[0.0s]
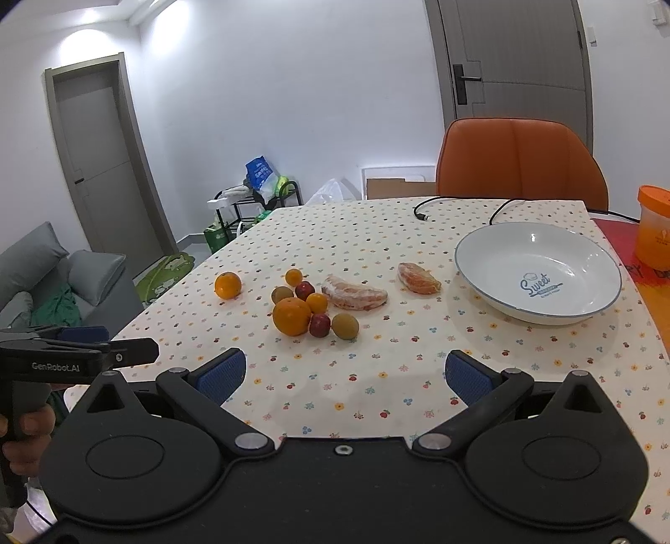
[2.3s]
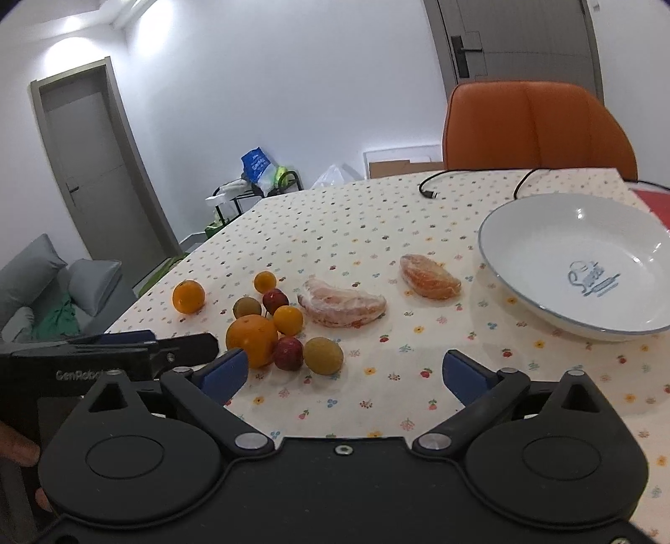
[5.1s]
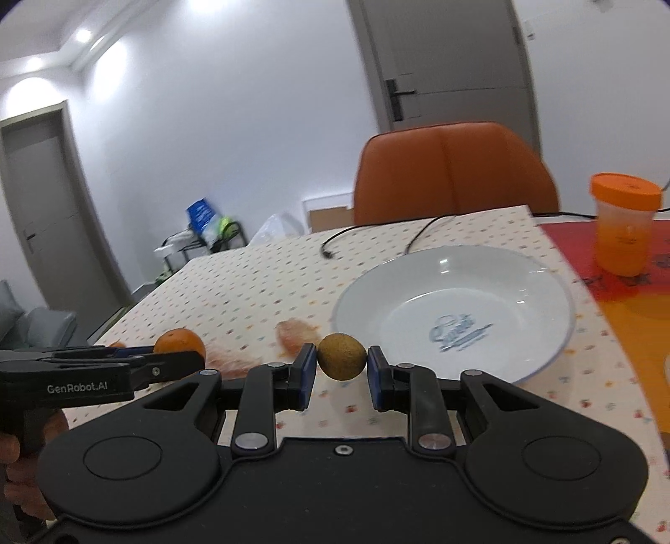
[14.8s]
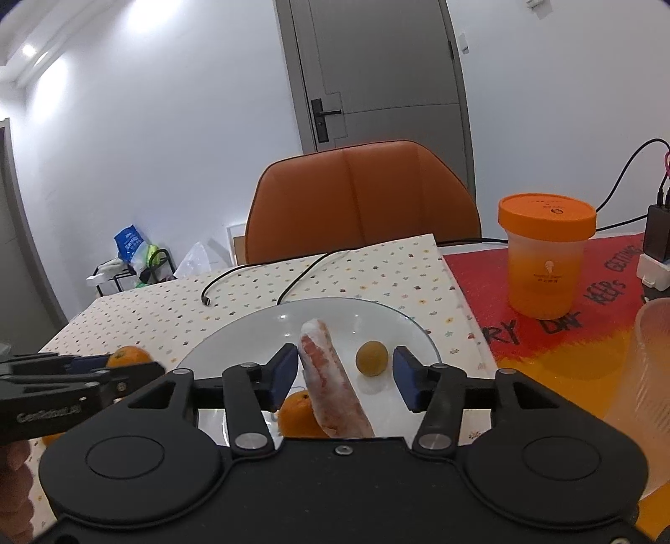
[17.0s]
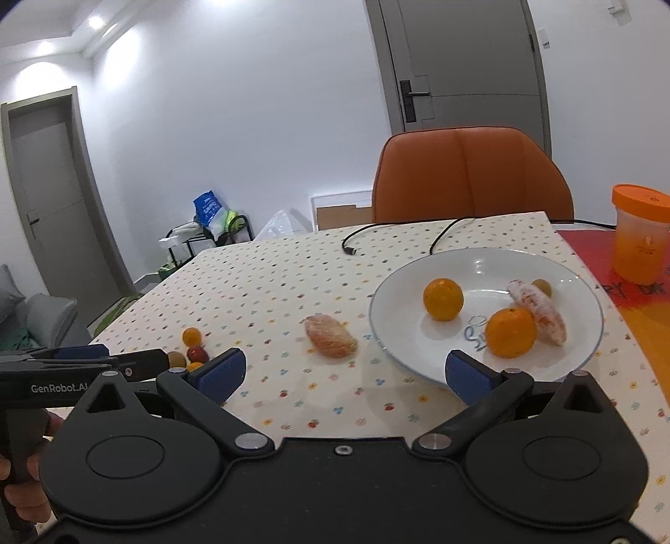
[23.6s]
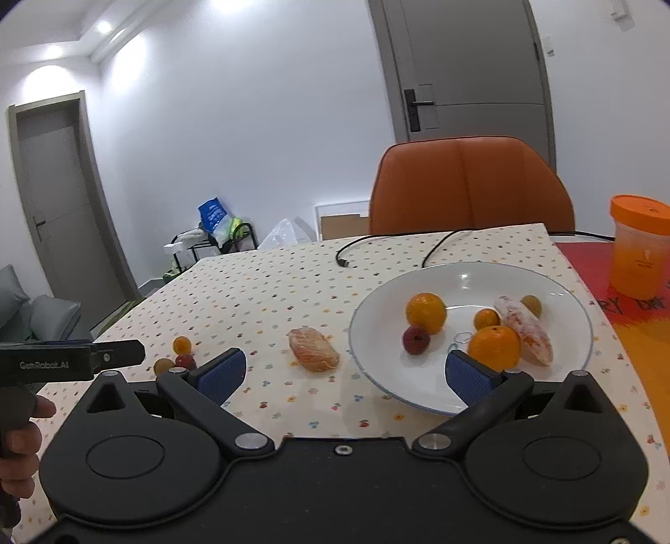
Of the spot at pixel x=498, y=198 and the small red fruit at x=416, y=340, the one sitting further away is the spot at pixel x=498, y=198.
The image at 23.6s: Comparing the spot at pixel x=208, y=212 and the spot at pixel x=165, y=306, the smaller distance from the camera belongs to the spot at pixel x=165, y=306.
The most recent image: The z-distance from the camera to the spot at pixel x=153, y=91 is 170.3 cm.
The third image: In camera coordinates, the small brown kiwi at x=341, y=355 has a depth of 13.3 cm.
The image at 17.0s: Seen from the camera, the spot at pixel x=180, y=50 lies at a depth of 147.7 cm.
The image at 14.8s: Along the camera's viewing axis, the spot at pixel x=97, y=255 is 182.1 cm out.
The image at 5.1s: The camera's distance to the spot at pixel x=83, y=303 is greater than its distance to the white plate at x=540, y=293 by 177.0 cm.
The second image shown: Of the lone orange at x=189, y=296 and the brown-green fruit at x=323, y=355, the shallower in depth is the brown-green fruit.
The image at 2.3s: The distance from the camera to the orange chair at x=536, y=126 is 53.4 cm.
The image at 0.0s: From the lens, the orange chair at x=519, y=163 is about 66.9 cm away.
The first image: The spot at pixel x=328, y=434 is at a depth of 22.0 cm.
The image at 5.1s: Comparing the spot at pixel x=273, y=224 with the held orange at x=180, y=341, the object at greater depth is the spot at pixel x=273, y=224.
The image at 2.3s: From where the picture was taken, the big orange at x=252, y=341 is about 21.8 cm away.
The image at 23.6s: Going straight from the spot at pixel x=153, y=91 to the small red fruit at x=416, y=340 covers 252.4 cm.
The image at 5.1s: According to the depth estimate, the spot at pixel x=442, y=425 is 6.3 cm from the camera.
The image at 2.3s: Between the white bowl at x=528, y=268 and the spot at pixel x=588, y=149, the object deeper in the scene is the spot at pixel x=588, y=149.
